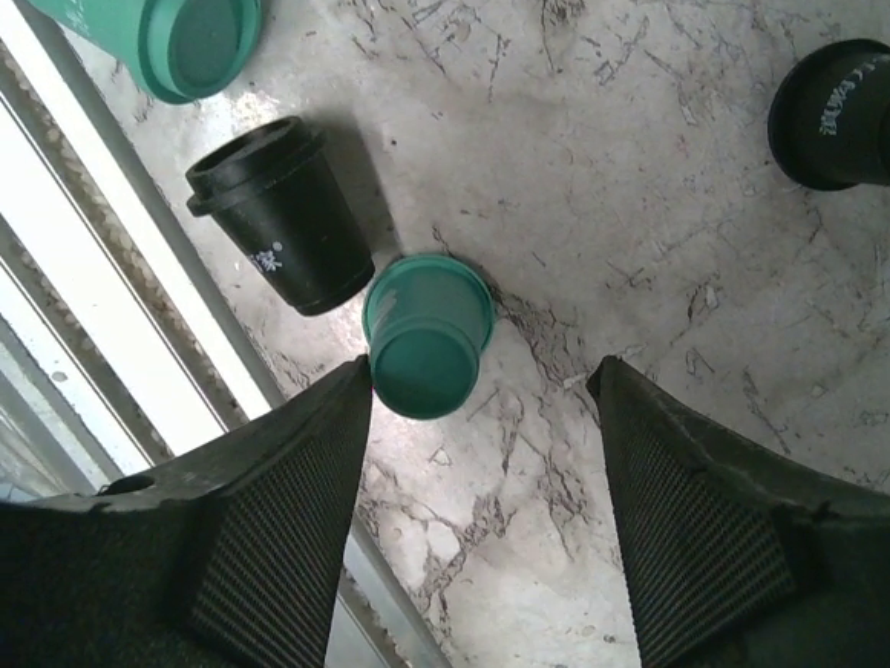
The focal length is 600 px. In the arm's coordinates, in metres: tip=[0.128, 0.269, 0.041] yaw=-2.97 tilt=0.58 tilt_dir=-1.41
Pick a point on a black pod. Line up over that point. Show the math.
Black pod: at (863, 112)
Going straight down, the gripper lands at: (470, 376)
Offset right in the image ≈ 0.084 m
Offset up in the image ≈ 0.062 m
Image right, in the arm's axes = (cos(yaw), sin(yaw)) = (cos(-2.97), sin(-2.97)) = (-0.985, -0.171)
Image up, in the arm's axes = (-sin(yaw), cos(yaw)) = (0.171, -0.985)
Move = offset right · image right + offset up · image up = 0.084 · (-0.985, -0.171) + 0.062 · (0.171, -0.985) = (-0.072, -0.075) m
New position = tip + move = (0.128, 0.269) + (-0.072, -0.075) = (0.056, 0.194) m
Length of the move = √((-0.072)² + (-0.075)²) = 0.104 m
Lined up before moving (within 0.02 m)? 0.104 ≥ 0.02, so no
